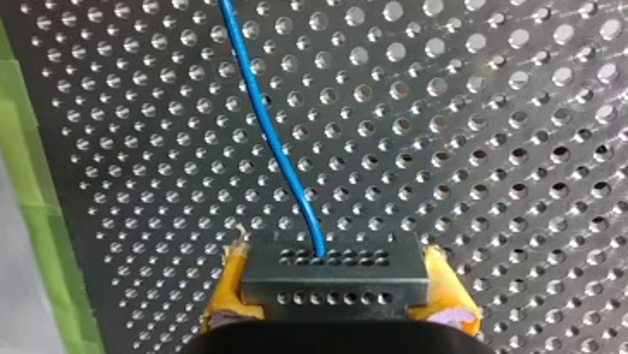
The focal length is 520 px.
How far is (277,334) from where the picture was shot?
8.4cm

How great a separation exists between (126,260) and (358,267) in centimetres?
31.7

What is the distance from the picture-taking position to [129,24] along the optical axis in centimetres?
31.6

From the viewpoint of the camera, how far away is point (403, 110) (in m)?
0.284

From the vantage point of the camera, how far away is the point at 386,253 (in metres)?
0.120

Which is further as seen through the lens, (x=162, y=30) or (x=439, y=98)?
(x=162, y=30)

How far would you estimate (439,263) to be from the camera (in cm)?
12.4

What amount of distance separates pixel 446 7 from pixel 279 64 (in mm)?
95

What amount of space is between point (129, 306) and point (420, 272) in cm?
35.0

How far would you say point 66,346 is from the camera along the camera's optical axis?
452 mm

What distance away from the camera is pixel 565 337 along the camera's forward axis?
304 mm

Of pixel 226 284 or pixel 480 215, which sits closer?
pixel 226 284

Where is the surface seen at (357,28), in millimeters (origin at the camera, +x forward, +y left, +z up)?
(275, -23, 78)

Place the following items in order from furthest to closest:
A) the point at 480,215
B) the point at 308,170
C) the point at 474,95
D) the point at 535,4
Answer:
1. the point at 308,170
2. the point at 480,215
3. the point at 474,95
4. the point at 535,4

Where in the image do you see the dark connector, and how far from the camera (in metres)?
(334,267), 0.115 metres

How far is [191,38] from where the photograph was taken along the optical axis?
31.1 centimetres

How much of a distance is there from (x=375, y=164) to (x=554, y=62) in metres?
0.107

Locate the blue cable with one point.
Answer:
[260,105]

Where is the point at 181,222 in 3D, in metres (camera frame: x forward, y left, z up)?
(0.365, 0.093, -0.032)
